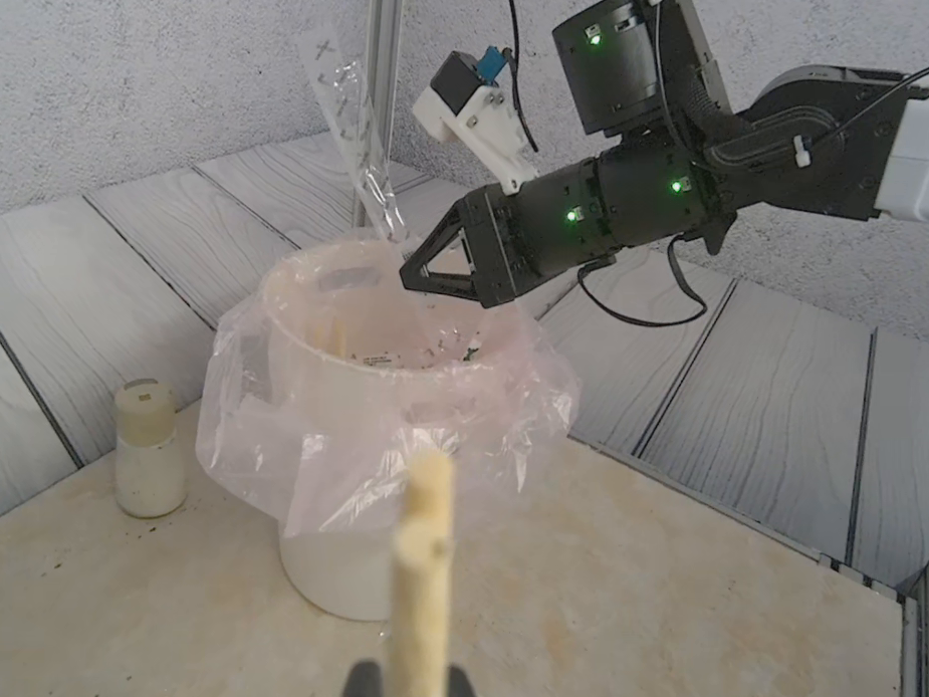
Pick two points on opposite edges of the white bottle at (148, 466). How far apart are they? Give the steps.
True span ≈ 12.0 cm
Edge pixels: (145, 379), (151, 516)
Span in the image = √((151 − 145)² + (516 − 379)²) = 137 px
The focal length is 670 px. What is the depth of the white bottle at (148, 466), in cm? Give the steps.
Distance from the camera = focal length × true span ÷ span in the image = 670 × 12.0 ÷ 137 = 58.7 cm
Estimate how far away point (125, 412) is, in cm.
57.1
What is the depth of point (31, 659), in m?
0.490
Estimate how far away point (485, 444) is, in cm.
42.6
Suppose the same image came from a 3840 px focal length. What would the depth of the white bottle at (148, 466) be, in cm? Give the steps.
Distance from the camera = focal length × true span ÷ span in the image = 3840 × 12.0 ÷ 137 = 336.4 cm
